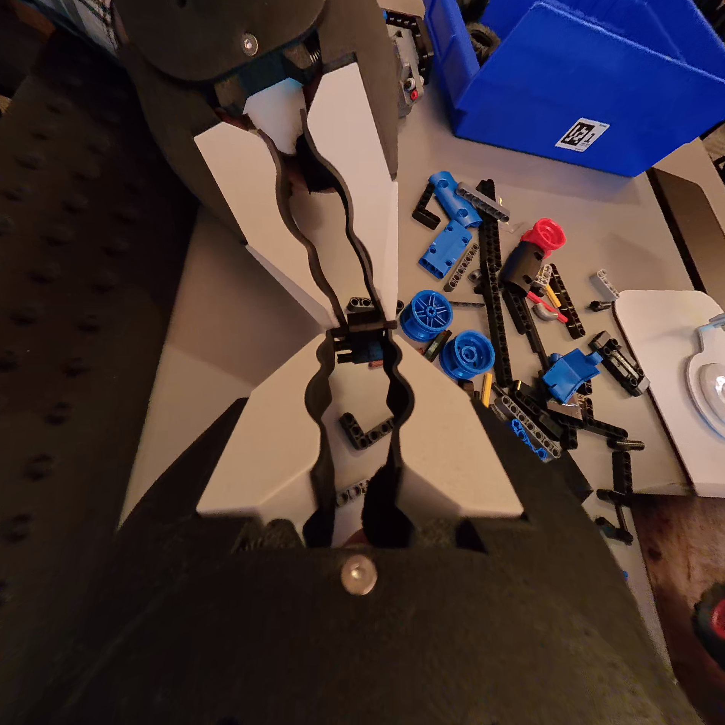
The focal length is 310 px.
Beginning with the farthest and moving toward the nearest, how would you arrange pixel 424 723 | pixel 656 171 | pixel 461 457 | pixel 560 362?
pixel 656 171, pixel 560 362, pixel 461 457, pixel 424 723

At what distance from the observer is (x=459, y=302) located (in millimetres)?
236

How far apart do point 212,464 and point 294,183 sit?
6.09 inches

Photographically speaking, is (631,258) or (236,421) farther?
(631,258)

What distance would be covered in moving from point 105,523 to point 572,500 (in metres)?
0.172

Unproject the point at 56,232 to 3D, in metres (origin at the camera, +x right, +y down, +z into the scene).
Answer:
(-0.154, -0.066, 0.155)

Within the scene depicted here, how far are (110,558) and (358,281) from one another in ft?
0.643

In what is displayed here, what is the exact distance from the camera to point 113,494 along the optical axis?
0.135 m

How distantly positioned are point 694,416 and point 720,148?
10.573 ft

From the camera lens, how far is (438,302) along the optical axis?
21.5 centimetres

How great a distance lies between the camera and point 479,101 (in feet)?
0.901

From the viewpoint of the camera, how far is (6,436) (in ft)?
0.405

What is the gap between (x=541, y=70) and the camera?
254mm

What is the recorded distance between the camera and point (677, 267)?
350mm

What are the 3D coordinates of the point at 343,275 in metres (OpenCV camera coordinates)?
(-0.013, -0.063, 0.220)

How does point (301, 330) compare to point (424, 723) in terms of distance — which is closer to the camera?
point (424, 723)

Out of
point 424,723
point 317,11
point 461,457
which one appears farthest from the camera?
point 317,11

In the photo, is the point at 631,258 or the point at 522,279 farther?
the point at 631,258

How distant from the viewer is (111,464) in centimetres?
13.6

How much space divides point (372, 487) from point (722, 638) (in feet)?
0.691

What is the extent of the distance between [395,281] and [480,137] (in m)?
0.276

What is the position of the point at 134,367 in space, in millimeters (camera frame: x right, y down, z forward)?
(-112, 2, 151)

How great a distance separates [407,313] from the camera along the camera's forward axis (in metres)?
0.211
